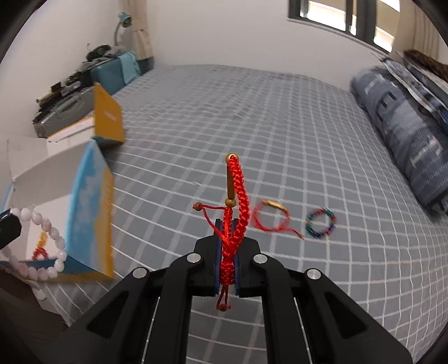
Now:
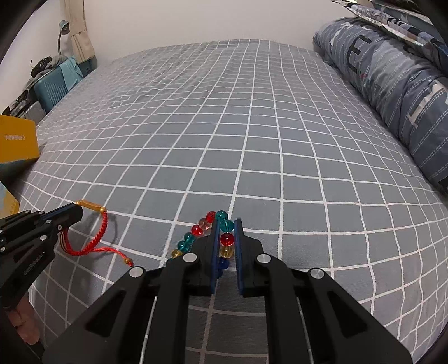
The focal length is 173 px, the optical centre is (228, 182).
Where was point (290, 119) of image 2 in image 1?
[340, 156]
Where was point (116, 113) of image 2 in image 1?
[215, 124]
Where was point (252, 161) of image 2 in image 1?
[328, 179]
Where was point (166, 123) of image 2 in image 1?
[270, 145]
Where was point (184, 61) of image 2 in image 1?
[252, 87]
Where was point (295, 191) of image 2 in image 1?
[348, 196]
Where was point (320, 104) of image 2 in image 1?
[355, 146]
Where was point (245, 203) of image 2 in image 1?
[330, 198]
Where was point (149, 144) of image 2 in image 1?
[267, 159]
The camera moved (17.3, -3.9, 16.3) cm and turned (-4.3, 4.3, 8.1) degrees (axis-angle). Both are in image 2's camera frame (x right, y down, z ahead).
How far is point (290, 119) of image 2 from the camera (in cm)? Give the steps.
Match in image 1: (340, 156)
Lens distortion: too large to triangulate
Estimated depth ≈ 28.5 cm
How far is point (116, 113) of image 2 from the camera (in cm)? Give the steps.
Match in image 1: (215, 124)
Lens distortion: too large to triangulate
Estimated depth ≈ 33.7 cm
